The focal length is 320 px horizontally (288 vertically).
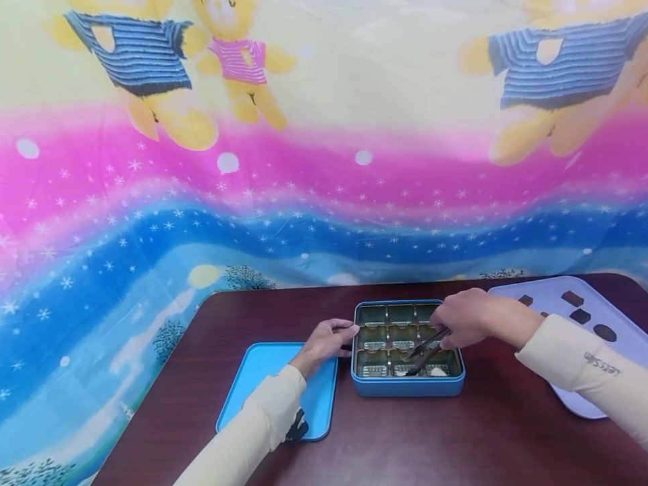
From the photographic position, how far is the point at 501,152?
0.444 meters

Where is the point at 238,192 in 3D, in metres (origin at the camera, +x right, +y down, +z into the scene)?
(-0.158, -0.105, 0.612)

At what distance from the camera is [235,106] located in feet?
1.760

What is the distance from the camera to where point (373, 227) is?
1.993 ft

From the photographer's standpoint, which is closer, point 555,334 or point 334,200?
point 555,334

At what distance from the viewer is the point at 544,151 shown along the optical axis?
0.446 m

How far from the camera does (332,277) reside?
76.7cm

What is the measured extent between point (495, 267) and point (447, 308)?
1.226 ft

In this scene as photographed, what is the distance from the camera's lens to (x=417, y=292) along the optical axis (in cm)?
77.8

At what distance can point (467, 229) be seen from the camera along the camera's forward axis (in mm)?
578

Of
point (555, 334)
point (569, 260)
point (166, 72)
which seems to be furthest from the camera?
point (569, 260)

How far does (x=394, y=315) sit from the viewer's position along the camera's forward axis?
63.5 centimetres

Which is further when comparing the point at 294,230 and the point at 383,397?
the point at 294,230

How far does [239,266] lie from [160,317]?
201 millimetres

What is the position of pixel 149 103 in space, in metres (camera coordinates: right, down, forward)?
(-0.261, -0.234, 0.505)

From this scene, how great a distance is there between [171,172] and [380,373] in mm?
568

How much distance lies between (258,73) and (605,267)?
32.68 inches

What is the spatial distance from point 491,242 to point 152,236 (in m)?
0.686

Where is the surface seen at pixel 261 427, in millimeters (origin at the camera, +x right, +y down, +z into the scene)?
(-78, 259, 411)

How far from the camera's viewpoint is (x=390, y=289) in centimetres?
78.8

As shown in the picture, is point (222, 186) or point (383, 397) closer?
point (383, 397)

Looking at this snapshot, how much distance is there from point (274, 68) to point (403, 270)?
49.4 centimetres

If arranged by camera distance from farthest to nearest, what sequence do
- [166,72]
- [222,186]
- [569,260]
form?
[569,260] → [222,186] → [166,72]
